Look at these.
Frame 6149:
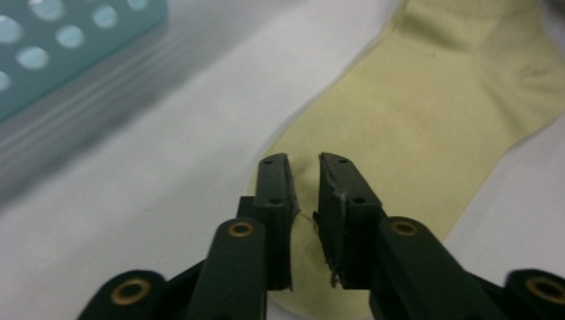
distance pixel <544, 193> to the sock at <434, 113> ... 6.6cm
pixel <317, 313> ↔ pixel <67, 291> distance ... 9.1cm
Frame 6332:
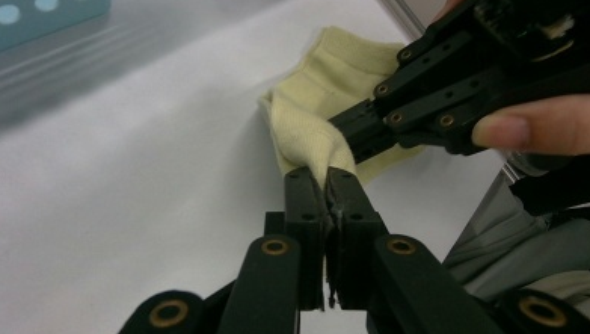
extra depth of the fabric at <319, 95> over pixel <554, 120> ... 8.5cm
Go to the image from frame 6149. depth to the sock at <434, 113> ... 15.0cm
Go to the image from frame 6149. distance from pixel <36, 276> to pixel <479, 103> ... 20.3cm
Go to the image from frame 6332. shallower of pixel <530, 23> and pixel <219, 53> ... Pixel <530, 23>
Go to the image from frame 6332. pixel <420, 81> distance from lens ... 15.7cm
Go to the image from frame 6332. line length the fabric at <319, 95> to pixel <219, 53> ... 6.4cm
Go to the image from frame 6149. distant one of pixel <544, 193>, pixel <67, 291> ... Pixel <544, 193>
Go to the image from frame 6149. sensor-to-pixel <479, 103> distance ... 15.3cm
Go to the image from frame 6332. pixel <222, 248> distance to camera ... 16.1cm
